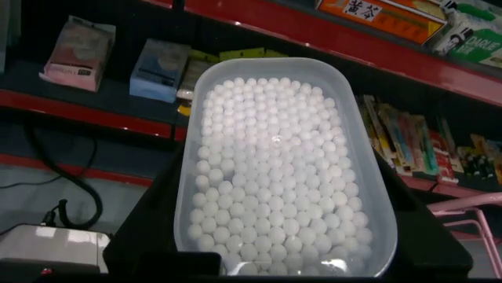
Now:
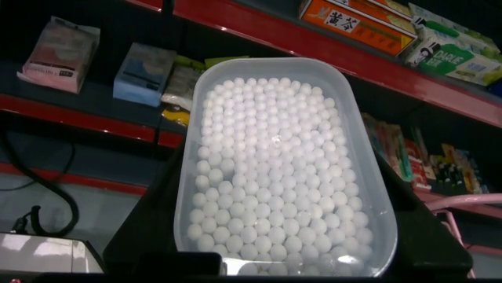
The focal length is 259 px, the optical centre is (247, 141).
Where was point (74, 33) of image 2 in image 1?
[91, 32]
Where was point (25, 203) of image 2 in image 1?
[53, 196]
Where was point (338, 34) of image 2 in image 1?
[357, 24]
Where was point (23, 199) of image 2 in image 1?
[51, 193]
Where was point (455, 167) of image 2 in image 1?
[485, 159]
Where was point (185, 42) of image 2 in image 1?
[199, 35]
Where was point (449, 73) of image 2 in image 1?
[482, 60]
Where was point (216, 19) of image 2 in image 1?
[227, 13]
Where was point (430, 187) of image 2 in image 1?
[457, 181]
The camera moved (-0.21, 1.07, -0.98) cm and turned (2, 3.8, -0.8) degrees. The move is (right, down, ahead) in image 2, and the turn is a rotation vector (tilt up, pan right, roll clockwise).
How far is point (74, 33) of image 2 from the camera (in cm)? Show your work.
Match in image 1: (91, 32)
Lens distortion: small
Corrected for the turn = (91, 32) rotated by (-2, -3.8, 0.8) degrees = (71, 36)
Parallax in x = 71 − 74 = -3 px, too small to triangulate
Depth by eye ≈ 70.5 cm
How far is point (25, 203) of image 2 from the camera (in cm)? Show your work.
Match in image 1: (53, 196)
Lens distortion: small
Corrected for the turn = (53, 196) rotated by (-2, -3.8, 0.8) degrees = (22, 206)
Parallax in x = 22 − 25 = -3 px, too small to triangulate
Depth by eye ≈ 97.8 cm
